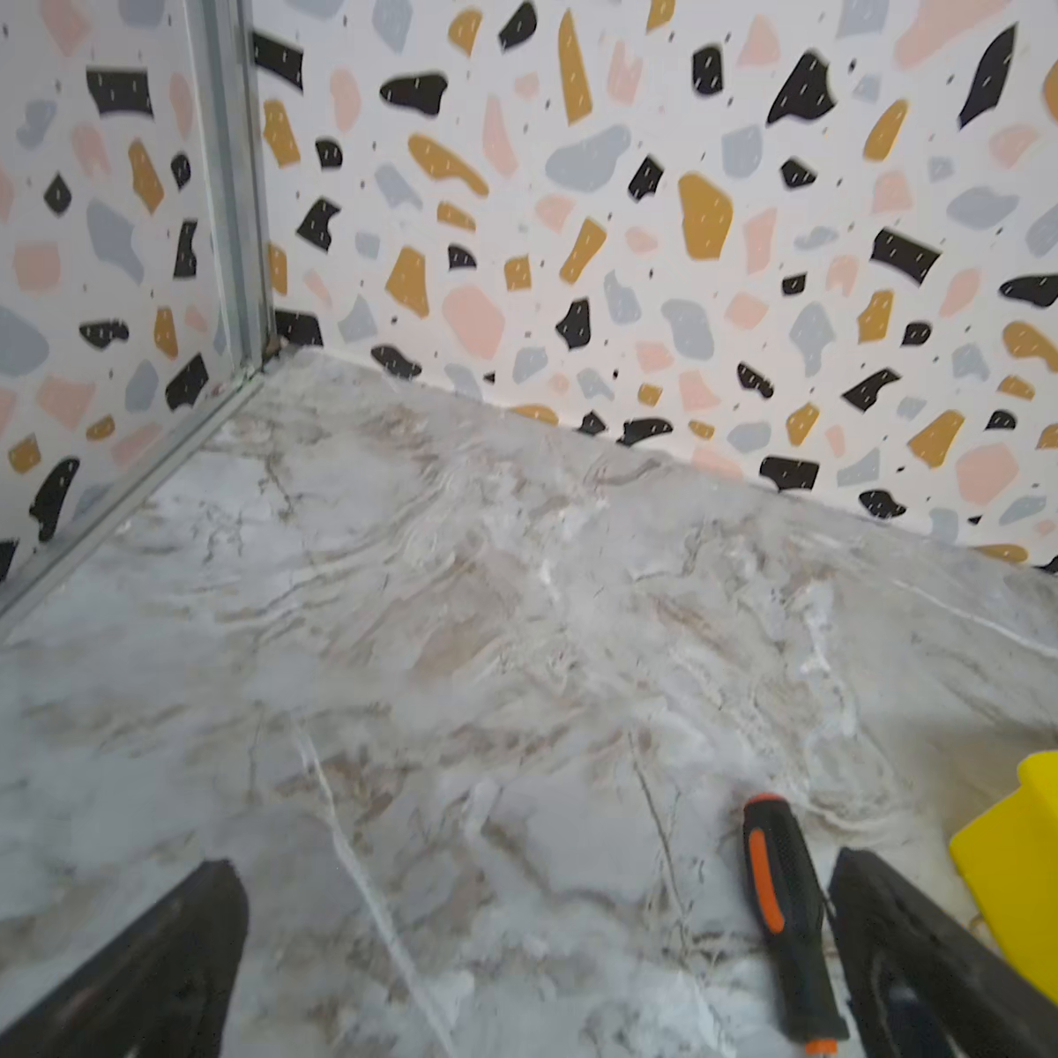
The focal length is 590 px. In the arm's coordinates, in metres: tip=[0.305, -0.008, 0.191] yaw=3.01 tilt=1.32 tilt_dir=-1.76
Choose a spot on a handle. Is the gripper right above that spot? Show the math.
Handle: pixel (786, 915)
Going straight down, the gripper lands: below the picture
Offset right in the picture ≈ 0.151 m
Offset up in the picture ≈ 0.061 m
Picture right, in the arm's axes = (cos(yaw), sin(yaw)) = (cos(3.01), sin(3.01)) = (-0.991, 0.131)
Picture up, in the arm's axes = (-sin(yaw), cos(yaw)) = (-0.131, -0.991)
Move = offset right × picture right + offset up × picture up = 0.151 × (-0.991, 0.131) + 0.061 × (-0.131, -0.991) = (-0.158, -0.041) m
Target = tip + move = (0.305, -0.008) + (-0.158, -0.041) = (0.147, -0.049) m
Distance to move = √((-0.158)² + (-0.041)²) = 0.163 m
Lined up (within 0.02 m)? 0.163 ≥ 0.02, so no
